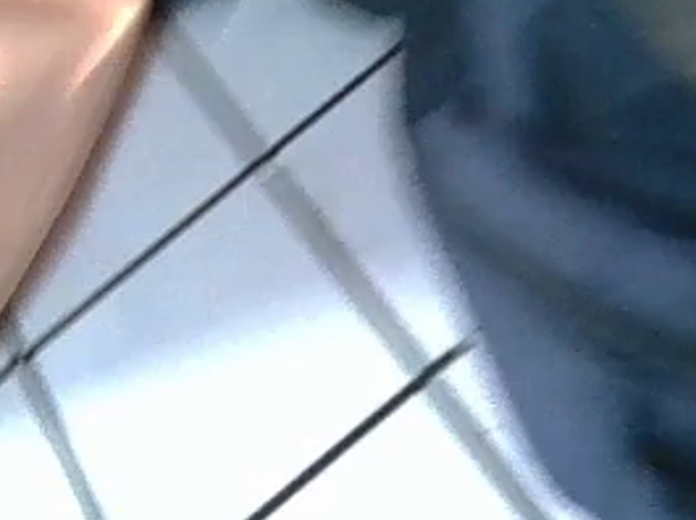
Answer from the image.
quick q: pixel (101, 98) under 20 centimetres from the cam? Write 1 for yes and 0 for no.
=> 0
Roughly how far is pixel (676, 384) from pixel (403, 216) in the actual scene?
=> 12.5 centimetres
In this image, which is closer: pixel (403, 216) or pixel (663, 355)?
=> pixel (663, 355)
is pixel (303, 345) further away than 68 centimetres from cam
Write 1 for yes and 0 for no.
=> 0
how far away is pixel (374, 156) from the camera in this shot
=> 32.2 centimetres
